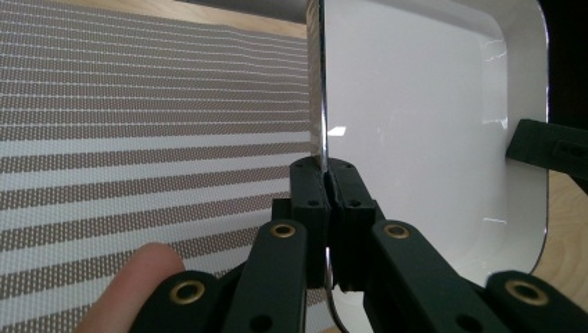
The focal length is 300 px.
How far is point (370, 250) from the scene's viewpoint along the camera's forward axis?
0.07m

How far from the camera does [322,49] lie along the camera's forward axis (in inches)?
3.83

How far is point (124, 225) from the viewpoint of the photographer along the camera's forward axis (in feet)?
0.56

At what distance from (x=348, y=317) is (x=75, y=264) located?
13.9 centimetres

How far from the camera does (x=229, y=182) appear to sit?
21.5cm

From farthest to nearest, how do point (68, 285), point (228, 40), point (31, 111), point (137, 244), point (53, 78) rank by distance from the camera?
1. point (228, 40)
2. point (53, 78)
3. point (31, 111)
4. point (137, 244)
5. point (68, 285)

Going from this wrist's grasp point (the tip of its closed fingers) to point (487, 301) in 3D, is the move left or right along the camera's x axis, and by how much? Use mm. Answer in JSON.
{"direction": "right", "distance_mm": 27}

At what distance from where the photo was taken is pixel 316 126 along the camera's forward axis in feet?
0.33

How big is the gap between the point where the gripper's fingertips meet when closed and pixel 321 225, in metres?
0.04

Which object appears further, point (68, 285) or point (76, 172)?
point (76, 172)

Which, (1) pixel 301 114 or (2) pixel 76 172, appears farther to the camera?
(1) pixel 301 114

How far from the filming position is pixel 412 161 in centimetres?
15.3

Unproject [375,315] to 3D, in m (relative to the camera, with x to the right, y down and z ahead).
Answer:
(0.019, 0.034, 0.069)

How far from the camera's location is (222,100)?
26.0cm

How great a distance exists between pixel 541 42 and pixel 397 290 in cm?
19.0

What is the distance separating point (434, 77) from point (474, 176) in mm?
61

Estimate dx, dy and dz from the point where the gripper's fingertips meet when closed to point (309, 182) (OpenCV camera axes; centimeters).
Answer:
(-0.5, -0.3, -2.5)

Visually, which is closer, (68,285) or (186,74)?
(68,285)

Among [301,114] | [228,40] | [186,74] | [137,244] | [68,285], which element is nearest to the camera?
[68,285]

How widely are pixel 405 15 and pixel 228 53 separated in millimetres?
189

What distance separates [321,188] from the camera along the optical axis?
8.7 centimetres

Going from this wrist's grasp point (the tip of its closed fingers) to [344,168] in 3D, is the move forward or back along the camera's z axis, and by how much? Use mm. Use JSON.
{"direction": "back", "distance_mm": 17}

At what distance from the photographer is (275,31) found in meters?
0.37

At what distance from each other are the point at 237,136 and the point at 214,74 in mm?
75

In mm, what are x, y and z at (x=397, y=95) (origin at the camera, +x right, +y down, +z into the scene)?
(54, -37, 157)

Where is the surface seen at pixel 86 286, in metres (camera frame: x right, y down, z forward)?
(-0.102, 0.059, 0.147)

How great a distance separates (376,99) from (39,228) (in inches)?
7.23
